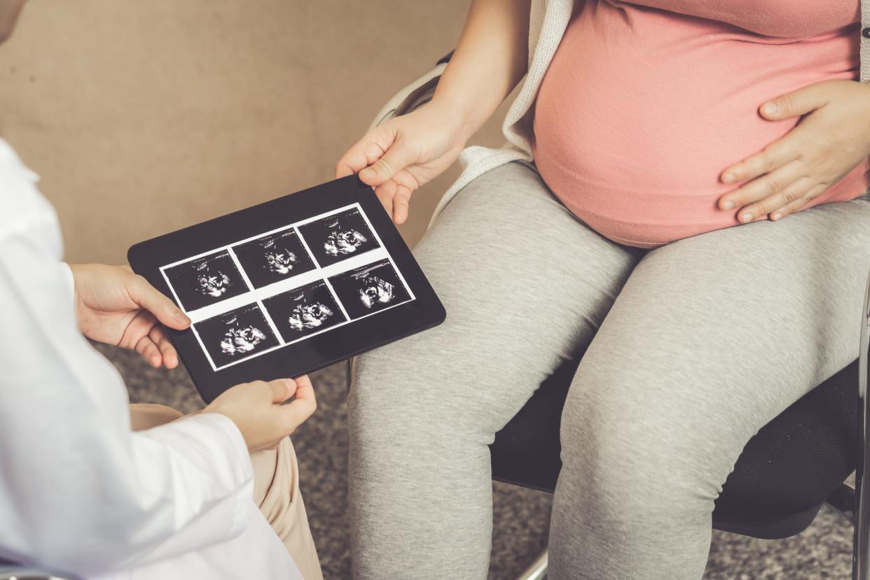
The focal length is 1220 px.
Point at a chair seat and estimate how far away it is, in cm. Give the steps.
Pixel: (756, 476)
Edge pixels: (492, 444), (855, 462)
Span in pixels = sqrt((855 - 492)^2 + (462 - 444)^2) = 363 px
Physical span: about 33.0 cm
Depth = focal length * physical span / span in pixels = 1220 * 33.0 / 363 = 110.9 cm
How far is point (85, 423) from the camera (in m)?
0.843
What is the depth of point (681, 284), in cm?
112.9
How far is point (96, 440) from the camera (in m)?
0.847
